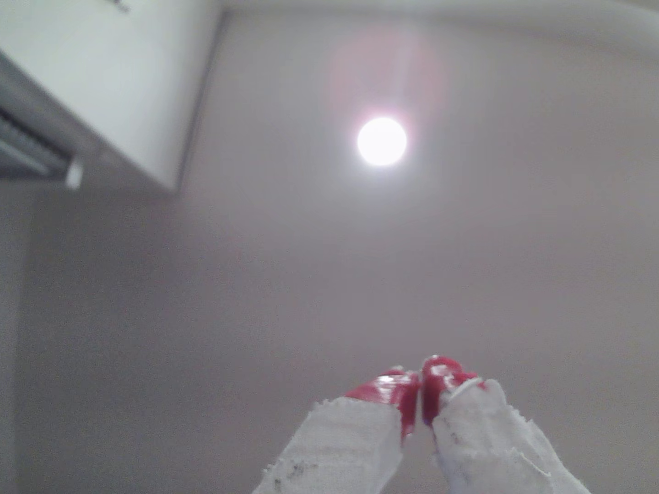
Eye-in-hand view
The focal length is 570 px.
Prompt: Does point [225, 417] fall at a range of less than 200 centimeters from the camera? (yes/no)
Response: Yes

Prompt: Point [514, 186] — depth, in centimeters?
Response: 72.3 centimeters

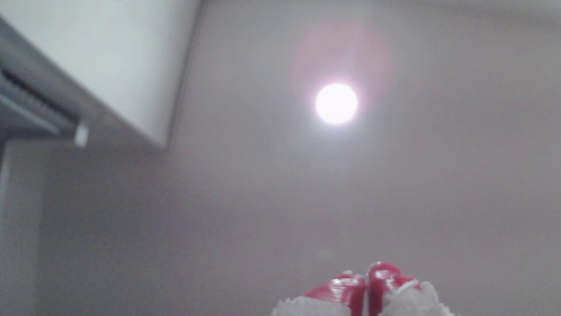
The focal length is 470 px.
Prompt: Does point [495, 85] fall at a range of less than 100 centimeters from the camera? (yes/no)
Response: Yes

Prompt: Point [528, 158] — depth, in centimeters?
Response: 69.4 centimeters

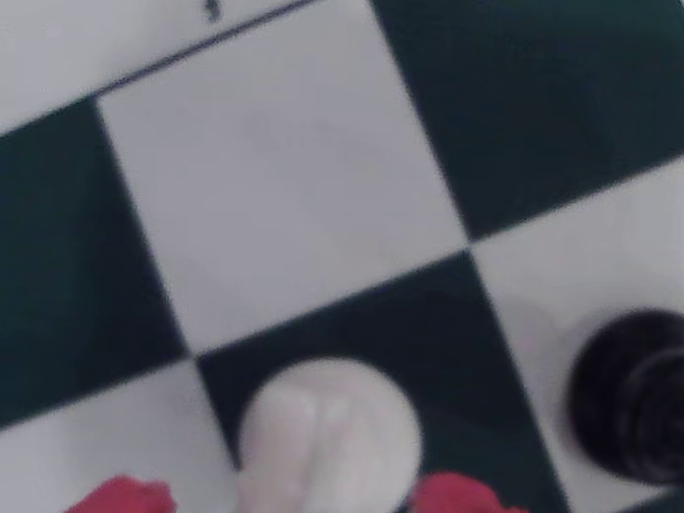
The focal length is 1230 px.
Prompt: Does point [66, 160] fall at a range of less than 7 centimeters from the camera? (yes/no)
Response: No

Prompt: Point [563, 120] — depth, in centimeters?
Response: 14.8 centimeters

